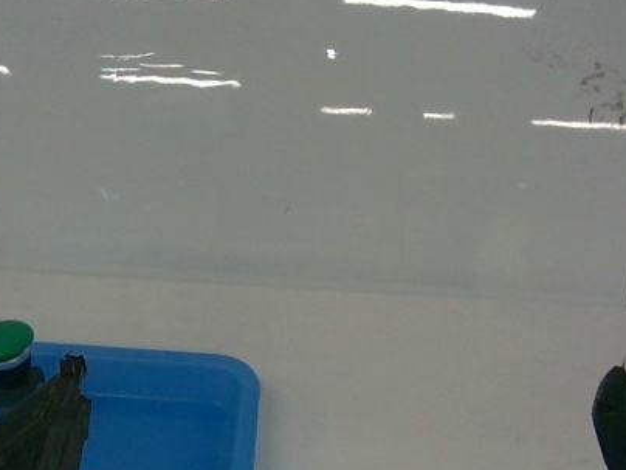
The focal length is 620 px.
depth of the spot at (524, 89)
Measure in centimeters. Digits only.
=> 61.0
Check if the spot at (45, 422) is closer to camera than the spot at (478, 331). Yes or no?
=> yes
The spot at (202, 324) — depth, in centimeters? Digits only.
=> 54.6
Is distance camera to the spot at (619, 207) smaller than 100 centimetres? Yes or no?
=> yes
camera to the spot at (598, 143) distance pls
Measure in centimeters. Digits only.
=> 62.4
What's the z-distance of the spot at (262, 38) from the camera, in centimeters? Digits only.
=> 58.7
What is the Euclidean distance between the spot at (478, 331) and the spot at (524, 89), in centimeters? Digits only.
=> 23.6
Estimate the true distance between the spot at (598, 143) and the spot at (202, 324). Measure in centimeters. Digits only.
=> 42.0
